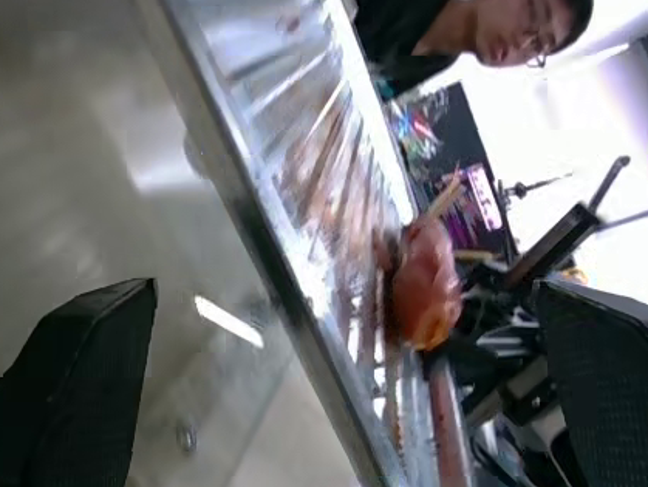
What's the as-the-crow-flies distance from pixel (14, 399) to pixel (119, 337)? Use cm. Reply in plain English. A string stretched from pixel (14, 399) to pixel (119, 337) would measure 2.2 cm.
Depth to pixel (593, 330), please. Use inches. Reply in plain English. Pixel (593, 330) appears at a camera distance of 3.4 in.
